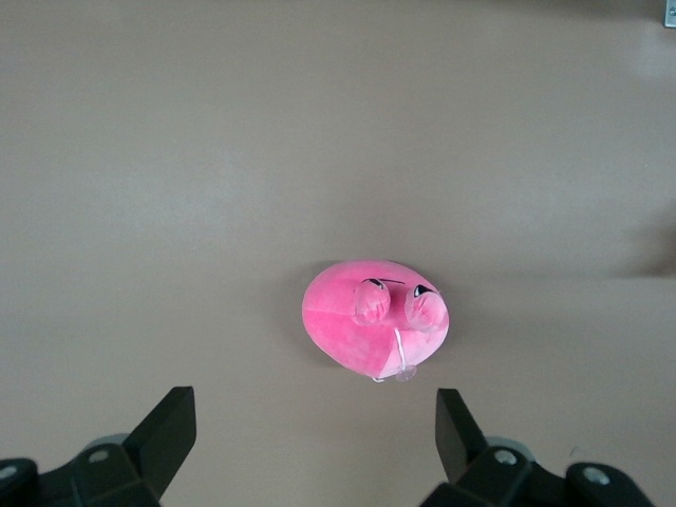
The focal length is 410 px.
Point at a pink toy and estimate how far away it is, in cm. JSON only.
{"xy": [375, 316], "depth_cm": 42.2}
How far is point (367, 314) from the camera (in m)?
0.418
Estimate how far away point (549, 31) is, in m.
0.590
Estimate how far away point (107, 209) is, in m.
0.589
